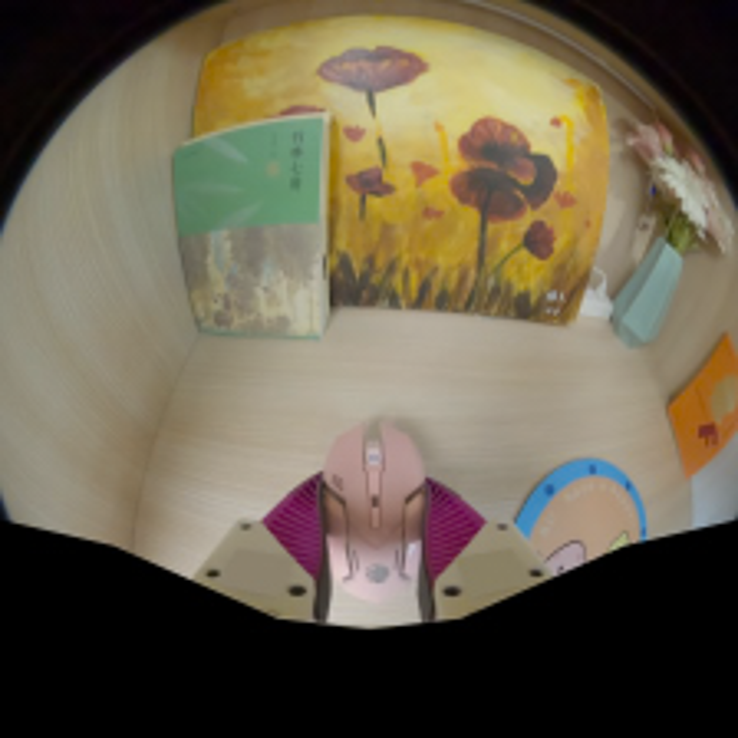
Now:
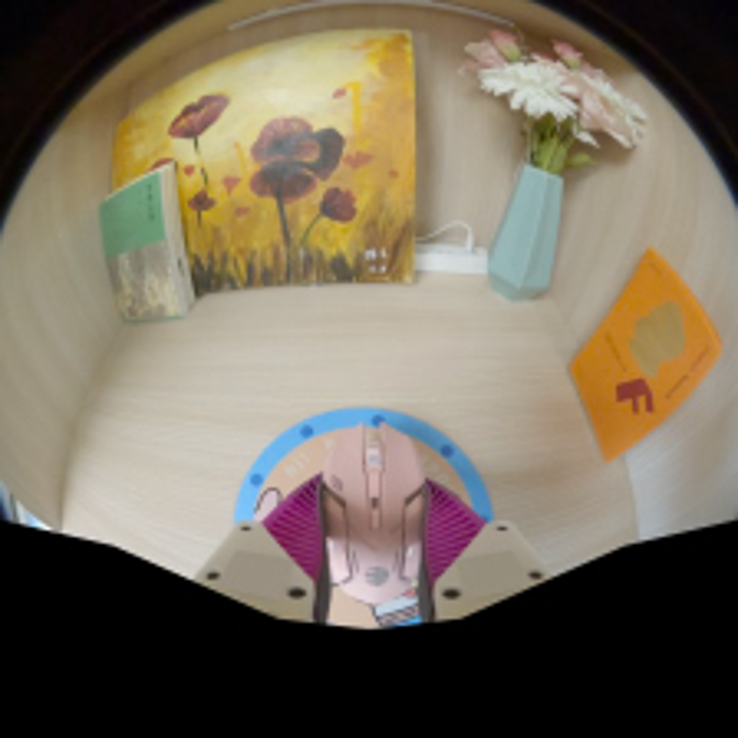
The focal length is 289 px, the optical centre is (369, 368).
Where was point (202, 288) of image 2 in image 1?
[344, 300]
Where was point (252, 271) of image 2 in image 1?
[425, 291]
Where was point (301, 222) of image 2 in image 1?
[500, 248]
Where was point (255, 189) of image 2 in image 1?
[456, 192]
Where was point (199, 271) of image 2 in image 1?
[345, 278]
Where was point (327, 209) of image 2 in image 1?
[529, 241]
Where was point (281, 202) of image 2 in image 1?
[485, 218]
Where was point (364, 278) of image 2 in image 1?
[538, 318]
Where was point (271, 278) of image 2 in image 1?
[448, 303]
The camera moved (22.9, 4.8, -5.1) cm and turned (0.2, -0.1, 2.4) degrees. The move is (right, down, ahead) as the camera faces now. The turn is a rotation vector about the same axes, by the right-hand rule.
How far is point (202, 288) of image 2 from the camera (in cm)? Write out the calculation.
In image 1: (344, 300)
Lens distortion: too large to triangulate
Depth by eye ≈ 38.5 cm
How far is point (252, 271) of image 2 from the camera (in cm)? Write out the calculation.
In image 1: (425, 291)
Lens distortion: too large to triangulate
Depth by eye ≈ 37.2 cm
